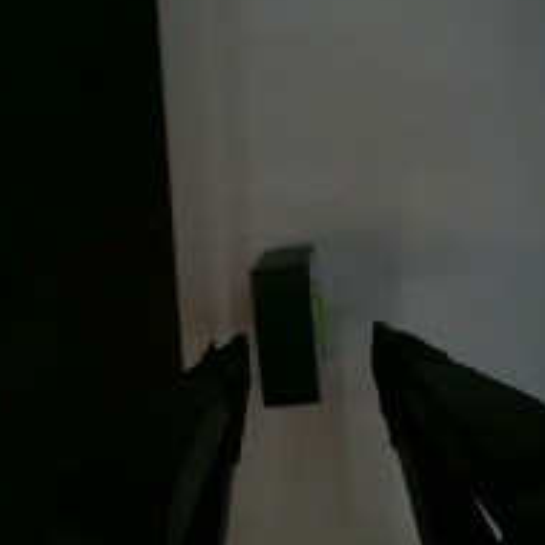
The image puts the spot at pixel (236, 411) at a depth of 134 mm.
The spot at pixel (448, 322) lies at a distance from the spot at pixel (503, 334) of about 21 mm.
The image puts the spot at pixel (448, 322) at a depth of 171 mm.
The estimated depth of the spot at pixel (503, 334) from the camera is 168 mm.
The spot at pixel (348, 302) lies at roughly 176 mm from the camera.
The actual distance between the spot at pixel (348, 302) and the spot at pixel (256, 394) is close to 48 mm.
